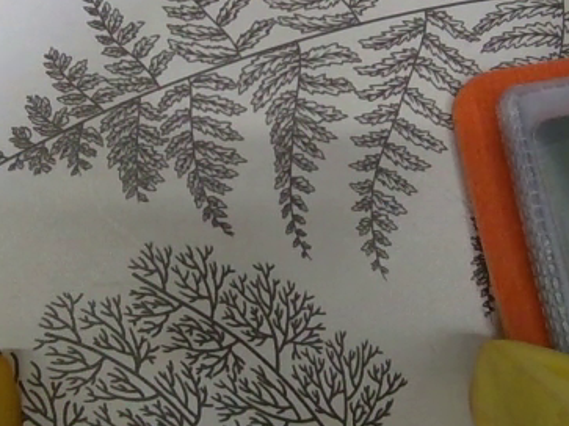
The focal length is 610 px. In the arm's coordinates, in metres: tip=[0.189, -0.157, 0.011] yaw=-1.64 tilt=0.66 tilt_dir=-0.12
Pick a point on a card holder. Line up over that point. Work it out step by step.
Card holder: at (485, 216)
Spot straight below the gripper: (242, 374)
Gap right in the image ≈ 0.038 m
Gap up in the image ≈ 0.024 m
Image right, in the arm's axes = (cos(yaw), sin(yaw)) = (cos(-1.64), sin(-1.64)) = (-0.069, -0.998)
Image up, in the arm's axes = (-sin(yaw), cos(yaw)) = (0.998, -0.069)
Move = gap right · image right + gap up · image up = 0.038 · (-0.069, -0.998) + 0.024 · (0.998, -0.069) = (0.021, -0.040) m
New position = tip + move = (0.189, -0.157) + (0.021, -0.040) = (0.210, -0.197) m
Distance to move = √(0.021² + (-0.040)²) = 0.045 m
Lined up before moving (within 0.02 m)? 0.045 ≥ 0.02, so no
